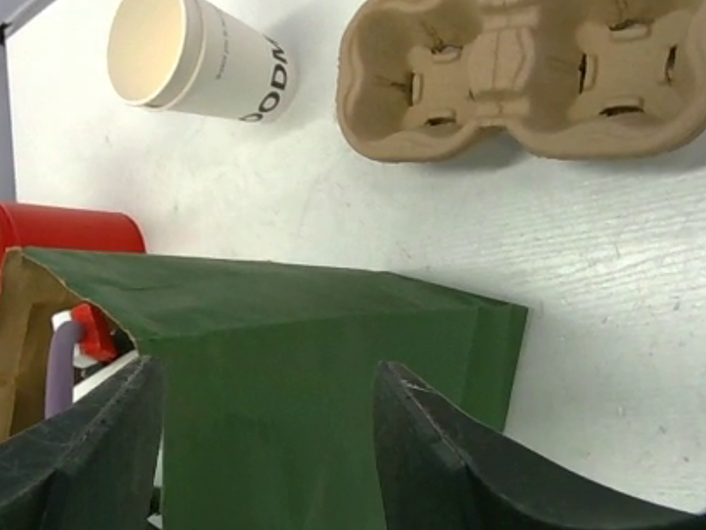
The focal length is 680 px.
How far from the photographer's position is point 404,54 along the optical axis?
45.3cm

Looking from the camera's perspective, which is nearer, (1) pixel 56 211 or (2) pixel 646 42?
(2) pixel 646 42

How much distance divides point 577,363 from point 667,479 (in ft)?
0.244

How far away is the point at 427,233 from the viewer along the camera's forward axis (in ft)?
1.516

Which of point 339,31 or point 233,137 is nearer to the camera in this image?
point 339,31

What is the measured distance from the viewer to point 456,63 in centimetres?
43.8

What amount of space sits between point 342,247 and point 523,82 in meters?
0.184

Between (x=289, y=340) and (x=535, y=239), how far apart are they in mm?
232

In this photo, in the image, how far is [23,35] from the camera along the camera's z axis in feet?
2.595

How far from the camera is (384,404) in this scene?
13.4 cm

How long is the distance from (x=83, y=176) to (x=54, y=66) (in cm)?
14.8

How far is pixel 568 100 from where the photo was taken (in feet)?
1.287

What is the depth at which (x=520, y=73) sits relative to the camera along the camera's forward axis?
372 millimetres

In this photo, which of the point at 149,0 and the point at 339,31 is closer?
the point at 149,0

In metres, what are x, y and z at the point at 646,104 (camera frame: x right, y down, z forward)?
(0.152, -0.083, 0.374)

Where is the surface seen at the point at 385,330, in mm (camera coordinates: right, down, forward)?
(13, 27, 283)

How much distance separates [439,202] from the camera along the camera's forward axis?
0.458 m

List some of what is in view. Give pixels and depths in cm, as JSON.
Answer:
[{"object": "bag", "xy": [318, 396], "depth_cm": 25.0}]
